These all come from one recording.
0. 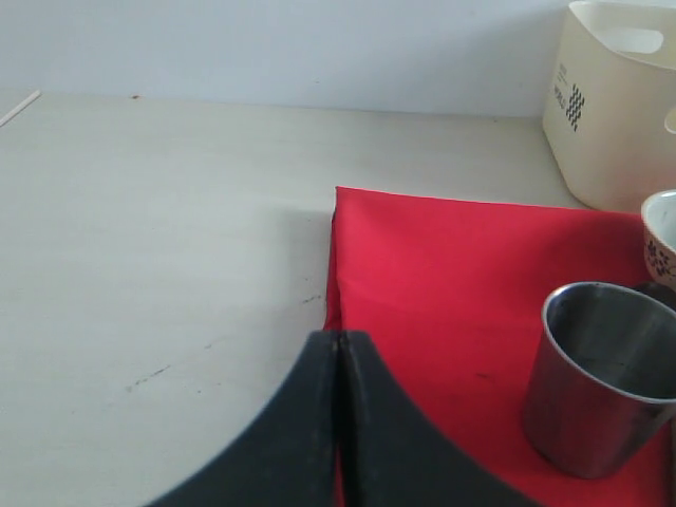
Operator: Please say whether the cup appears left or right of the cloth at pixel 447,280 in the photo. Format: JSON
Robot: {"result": "right"}
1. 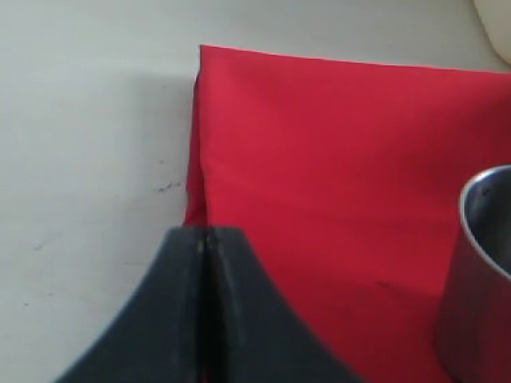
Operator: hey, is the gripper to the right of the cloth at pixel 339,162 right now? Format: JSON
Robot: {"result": false}
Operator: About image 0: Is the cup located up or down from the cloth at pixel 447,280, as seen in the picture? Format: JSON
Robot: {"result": "down"}
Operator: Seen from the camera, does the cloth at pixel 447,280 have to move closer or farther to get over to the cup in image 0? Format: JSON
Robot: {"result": "closer"}
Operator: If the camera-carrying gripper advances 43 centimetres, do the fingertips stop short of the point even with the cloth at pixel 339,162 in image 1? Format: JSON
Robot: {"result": false}
